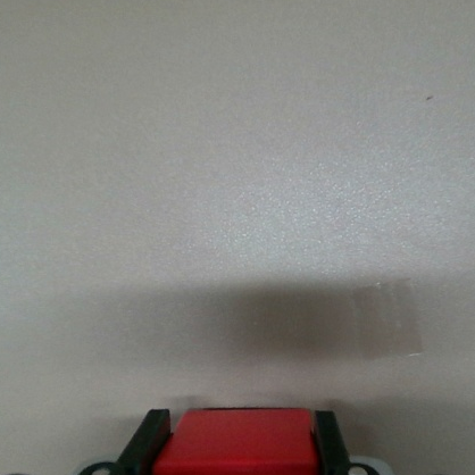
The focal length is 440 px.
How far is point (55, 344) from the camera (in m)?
0.184
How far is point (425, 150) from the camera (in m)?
0.171
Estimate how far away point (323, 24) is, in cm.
17.3
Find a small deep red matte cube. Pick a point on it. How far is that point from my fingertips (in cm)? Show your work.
Where the fingertips would meet: pixel (240, 433), depth ≈ 16.4 cm
Small deep red matte cube: pixel (235, 472), depth ≈ 12.4 cm
Ahead = object depth − fingertip depth = 12.4 − 16.4 = -4.0 cm
Right of the fingertips ≈ 0.1 cm
Down from the fingertips ≈ -0.4 cm
Distance = √(ahead² + right² + down²) = √((-4.0)² + 0.1² + (-0.4)²) = 4.0 cm
